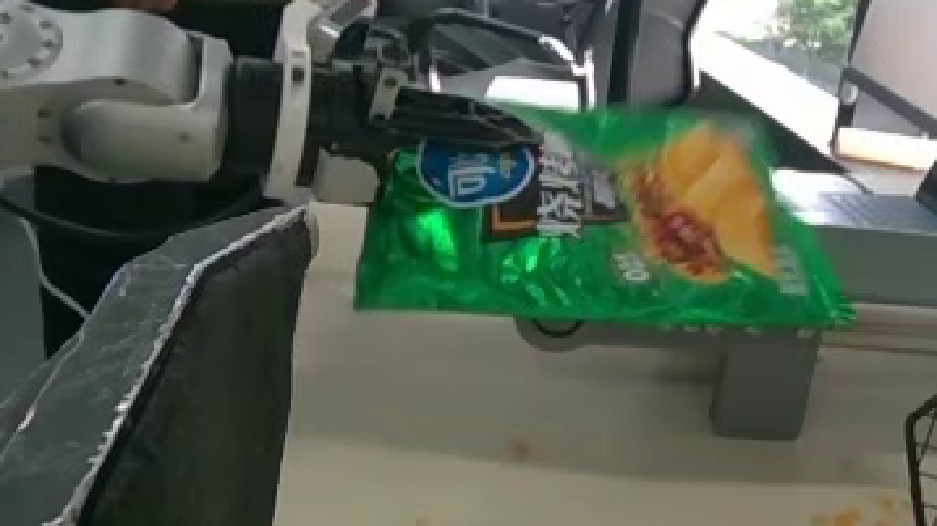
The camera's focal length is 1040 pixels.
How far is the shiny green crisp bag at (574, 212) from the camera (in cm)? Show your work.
Actual size ≈ 19.1 cm
Opposite edges: (376, 204), (799, 223)
Apparent size = sqrt((799 - 376)^2 + (223 - 204)^2) = 423 px
Depth = focal length * actual size / apparent size = 1040 * 19.1 / 423 = 47.0 cm
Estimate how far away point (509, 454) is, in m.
0.427
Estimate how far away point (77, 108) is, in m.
0.383
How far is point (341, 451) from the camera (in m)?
0.414
